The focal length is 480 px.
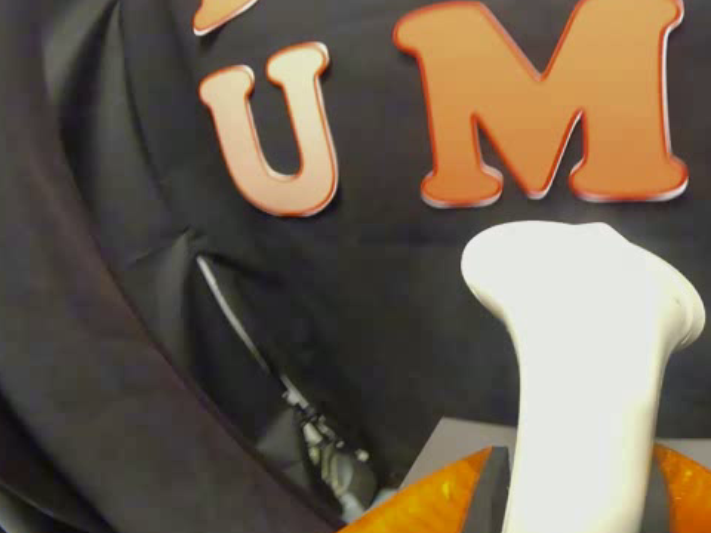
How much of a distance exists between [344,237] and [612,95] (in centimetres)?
58.0

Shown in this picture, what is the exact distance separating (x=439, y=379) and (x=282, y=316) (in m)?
0.447

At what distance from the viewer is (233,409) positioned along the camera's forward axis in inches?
52.16

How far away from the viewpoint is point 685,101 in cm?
50.8

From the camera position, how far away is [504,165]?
2.294ft

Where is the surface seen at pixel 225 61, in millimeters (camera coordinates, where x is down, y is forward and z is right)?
(-451, 895, -307)

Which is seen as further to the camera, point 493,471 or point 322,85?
point 322,85

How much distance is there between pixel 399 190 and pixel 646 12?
512 mm

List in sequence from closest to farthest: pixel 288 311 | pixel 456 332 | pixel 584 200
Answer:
pixel 584 200, pixel 456 332, pixel 288 311

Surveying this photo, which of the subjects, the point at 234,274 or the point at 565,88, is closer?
the point at 565,88

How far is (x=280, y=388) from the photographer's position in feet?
4.693

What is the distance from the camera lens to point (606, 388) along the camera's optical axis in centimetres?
10.5

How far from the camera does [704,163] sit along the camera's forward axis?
0.537 metres

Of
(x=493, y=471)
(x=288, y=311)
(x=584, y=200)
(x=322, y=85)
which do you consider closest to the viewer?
(x=493, y=471)

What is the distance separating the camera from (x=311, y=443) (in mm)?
1409

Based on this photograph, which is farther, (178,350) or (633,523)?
(178,350)

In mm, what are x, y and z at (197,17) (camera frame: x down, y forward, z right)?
(-576, 887, -410)

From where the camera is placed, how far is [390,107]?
2.461ft

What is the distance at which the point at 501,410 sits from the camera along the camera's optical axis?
1.011 meters

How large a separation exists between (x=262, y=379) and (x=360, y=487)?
488mm

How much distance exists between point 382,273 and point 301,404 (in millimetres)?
682

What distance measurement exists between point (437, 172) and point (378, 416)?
0.813 m

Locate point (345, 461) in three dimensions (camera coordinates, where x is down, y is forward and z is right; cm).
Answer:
(68.0, 142.3, -8.1)
